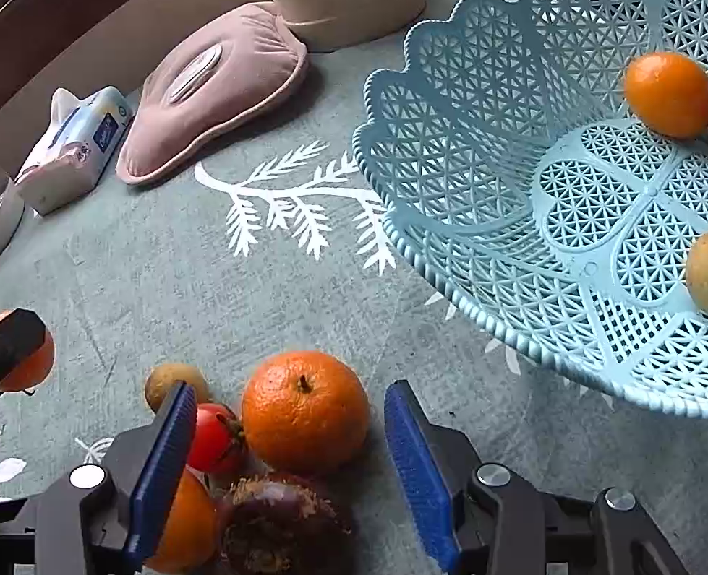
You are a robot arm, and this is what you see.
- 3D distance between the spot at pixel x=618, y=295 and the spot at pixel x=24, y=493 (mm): 291
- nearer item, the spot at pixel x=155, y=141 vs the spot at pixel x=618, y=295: spot at pixel x=618, y=295
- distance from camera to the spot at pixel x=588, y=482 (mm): 108
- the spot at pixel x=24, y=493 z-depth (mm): 173
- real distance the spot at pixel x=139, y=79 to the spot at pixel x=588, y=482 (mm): 644
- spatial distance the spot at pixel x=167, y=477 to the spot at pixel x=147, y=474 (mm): 9
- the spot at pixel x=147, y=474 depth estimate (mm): 76
